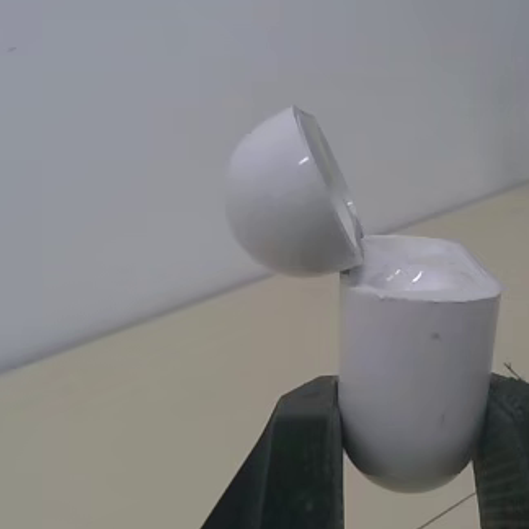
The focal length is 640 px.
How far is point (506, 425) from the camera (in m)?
0.078
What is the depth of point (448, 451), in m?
0.084
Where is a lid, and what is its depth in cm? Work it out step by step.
Location: (288, 208)
Edges: (256, 126), (315, 273)
Span in the image = √((315 − 256)² + (273 − 126)²) = 158 px
Actual span ≈ 1.9 cm
Depth = focal length × actual span / span in the image = 640 × 1.9 / 158 = 7.7 cm
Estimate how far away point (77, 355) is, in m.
0.569
